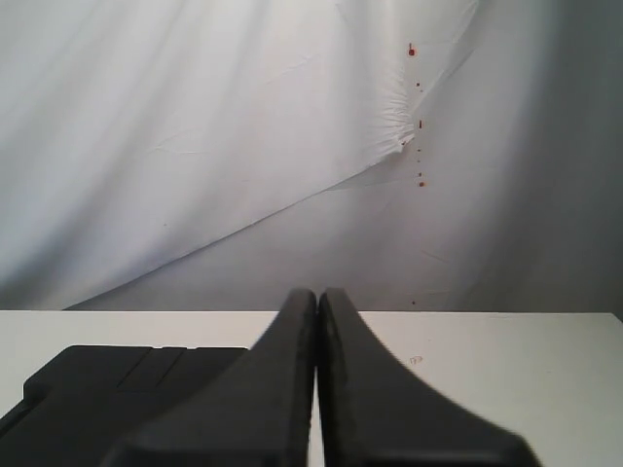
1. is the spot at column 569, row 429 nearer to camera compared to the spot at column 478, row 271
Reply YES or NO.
YES.
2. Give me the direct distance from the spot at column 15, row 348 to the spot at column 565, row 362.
71.3 centimeters.
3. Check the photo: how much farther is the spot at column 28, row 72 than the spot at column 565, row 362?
34.2 centimeters.
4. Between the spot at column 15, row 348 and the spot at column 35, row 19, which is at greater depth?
The spot at column 35, row 19.
